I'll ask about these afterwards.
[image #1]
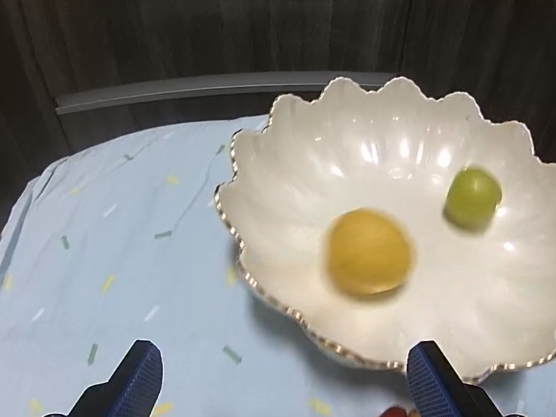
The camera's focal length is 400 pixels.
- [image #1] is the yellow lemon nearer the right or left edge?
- right
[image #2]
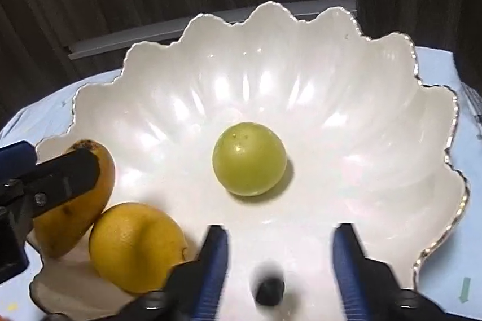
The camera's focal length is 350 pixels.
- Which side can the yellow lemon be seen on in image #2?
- left
